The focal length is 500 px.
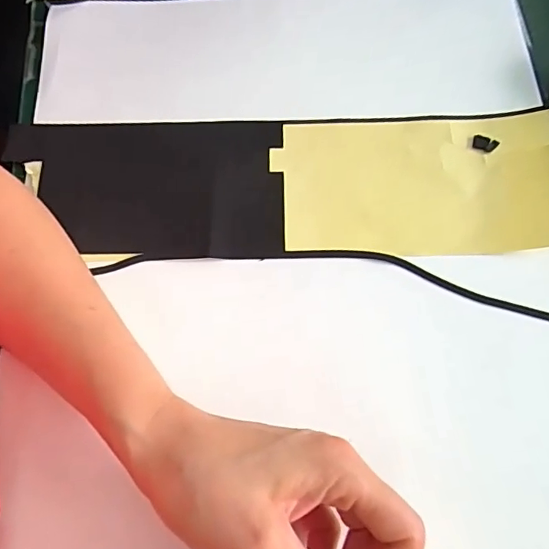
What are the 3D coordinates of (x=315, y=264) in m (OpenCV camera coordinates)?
(0.027, -0.007, 0.329)

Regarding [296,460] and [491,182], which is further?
[491,182]

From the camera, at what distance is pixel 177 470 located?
0.21 meters

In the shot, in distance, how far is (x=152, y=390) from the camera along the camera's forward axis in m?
0.23

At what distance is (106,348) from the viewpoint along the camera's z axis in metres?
0.24

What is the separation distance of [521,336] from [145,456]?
0.23 metres

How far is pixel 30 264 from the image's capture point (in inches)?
10.48

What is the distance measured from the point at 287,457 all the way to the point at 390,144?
0.776 feet

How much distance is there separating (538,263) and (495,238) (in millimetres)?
30

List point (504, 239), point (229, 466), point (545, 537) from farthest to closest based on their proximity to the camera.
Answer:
point (504, 239), point (545, 537), point (229, 466)

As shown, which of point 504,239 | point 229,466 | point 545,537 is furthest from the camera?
point 504,239

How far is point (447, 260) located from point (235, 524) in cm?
21.2

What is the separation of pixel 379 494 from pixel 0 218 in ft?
0.79

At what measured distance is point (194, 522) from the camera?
19.9 centimetres

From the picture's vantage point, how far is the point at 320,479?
210mm

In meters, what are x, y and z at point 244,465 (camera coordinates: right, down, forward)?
(-0.012, 0.079, 0.207)

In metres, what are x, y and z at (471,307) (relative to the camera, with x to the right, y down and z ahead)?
(0.124, 0.021, 0.316)

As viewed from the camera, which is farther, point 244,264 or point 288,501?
point 244,264

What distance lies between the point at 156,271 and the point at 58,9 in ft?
0.80

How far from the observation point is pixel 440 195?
13.37 inches

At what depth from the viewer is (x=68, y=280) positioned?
265 mm

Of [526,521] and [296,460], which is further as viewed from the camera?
[526,521]

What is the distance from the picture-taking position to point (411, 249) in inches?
12.93
